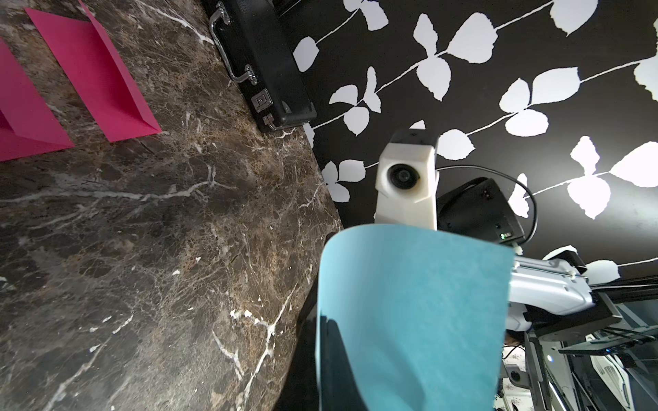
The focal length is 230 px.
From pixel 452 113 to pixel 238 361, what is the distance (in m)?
0.687

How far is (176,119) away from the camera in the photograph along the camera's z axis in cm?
30.1

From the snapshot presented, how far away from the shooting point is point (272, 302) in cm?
36.0

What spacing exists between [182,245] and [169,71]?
225 millimetres

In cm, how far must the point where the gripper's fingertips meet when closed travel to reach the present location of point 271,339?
28.8

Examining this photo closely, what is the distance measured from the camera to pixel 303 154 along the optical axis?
611 millimetres

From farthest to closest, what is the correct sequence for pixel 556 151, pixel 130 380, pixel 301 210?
pixel 556 151 → pixel 301 210 → pixel 130 380

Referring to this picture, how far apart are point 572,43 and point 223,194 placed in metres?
0.777

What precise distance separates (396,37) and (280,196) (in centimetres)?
50.6

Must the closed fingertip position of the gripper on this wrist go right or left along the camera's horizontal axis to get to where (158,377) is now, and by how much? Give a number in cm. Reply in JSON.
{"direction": "left", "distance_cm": 14.8}

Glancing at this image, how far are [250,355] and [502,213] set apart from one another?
317mm

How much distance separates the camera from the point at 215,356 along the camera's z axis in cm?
25.6

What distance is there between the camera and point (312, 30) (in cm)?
67.0

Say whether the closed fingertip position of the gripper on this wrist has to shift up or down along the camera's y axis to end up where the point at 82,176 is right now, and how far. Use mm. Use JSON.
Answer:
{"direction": "up", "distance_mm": 69}

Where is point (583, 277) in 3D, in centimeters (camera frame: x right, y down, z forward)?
(33.2, 9.4, 29.3)

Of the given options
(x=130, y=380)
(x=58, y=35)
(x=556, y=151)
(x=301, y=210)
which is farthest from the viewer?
(x=556, y=151)

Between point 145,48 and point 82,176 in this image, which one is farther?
point 145,48

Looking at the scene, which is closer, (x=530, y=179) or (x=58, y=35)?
(x=58, y=35)

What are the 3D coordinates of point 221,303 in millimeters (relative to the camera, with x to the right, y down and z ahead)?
(-124, 119, 282)

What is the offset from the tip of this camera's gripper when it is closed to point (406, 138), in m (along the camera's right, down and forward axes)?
(0.053, -0.087, 0.051)

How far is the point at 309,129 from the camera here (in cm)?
75.3

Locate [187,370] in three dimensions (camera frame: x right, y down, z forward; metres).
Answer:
(-0.134, 0.160, 0.229)

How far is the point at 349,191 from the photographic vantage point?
768 mm

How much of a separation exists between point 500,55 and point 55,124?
2.575 ft

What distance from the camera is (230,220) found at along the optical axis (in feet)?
1.089

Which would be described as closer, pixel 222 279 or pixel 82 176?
pixel 82 176

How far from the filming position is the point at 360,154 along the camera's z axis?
72.3 centimetres
